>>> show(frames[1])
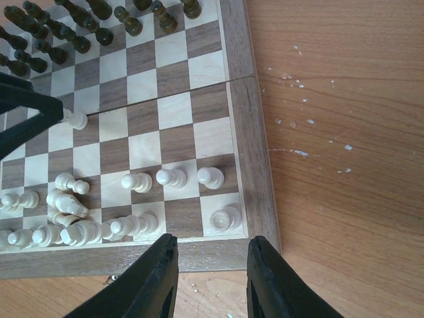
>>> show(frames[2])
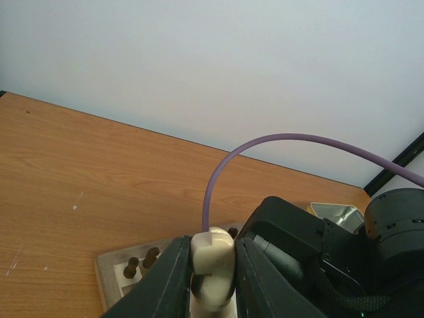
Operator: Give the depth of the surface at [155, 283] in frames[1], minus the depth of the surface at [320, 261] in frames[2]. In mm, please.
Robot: -111
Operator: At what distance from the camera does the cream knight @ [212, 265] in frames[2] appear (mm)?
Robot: 86
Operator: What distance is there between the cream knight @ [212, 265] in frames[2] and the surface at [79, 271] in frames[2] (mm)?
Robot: 348
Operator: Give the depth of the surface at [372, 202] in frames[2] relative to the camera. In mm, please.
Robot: 204
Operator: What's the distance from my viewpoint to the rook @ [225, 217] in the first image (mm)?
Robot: 161
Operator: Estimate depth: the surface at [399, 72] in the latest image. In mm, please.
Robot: 678
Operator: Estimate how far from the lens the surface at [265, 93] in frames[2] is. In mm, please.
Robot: 674
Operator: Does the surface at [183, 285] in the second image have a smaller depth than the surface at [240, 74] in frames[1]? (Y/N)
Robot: Y
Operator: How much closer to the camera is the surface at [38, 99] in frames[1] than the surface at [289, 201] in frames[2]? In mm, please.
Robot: 524
